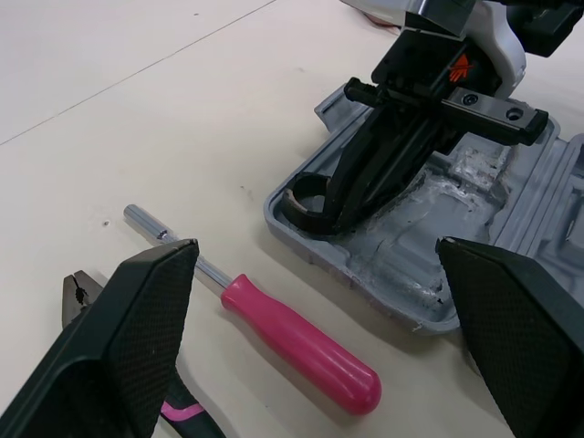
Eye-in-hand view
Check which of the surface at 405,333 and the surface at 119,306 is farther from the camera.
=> surface at 405,333
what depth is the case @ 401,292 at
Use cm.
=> 18.9
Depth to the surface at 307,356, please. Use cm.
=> 16.3
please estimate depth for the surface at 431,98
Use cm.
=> 15.9
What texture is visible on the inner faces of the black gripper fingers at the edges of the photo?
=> Fine parallel ridges
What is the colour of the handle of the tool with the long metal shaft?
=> The handle is pink.
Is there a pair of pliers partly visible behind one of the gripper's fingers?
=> Yes, a pair of pliers is partly hidden behind the left finger.
